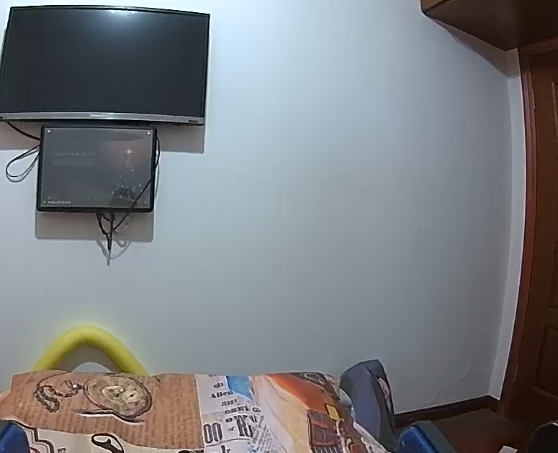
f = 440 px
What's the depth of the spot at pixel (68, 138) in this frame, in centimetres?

Estimated at 131.3 centimetres.

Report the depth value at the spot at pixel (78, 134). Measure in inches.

52.3 inches from the camera.

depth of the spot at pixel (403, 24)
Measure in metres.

1.921 metres or so.

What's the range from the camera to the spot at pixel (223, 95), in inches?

The camera is 62.9 inches from the spot at pixel (223, 95).

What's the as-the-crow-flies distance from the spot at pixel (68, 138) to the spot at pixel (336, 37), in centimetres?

About 116.5 centimetres.

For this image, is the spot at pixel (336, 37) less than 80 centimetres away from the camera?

No.

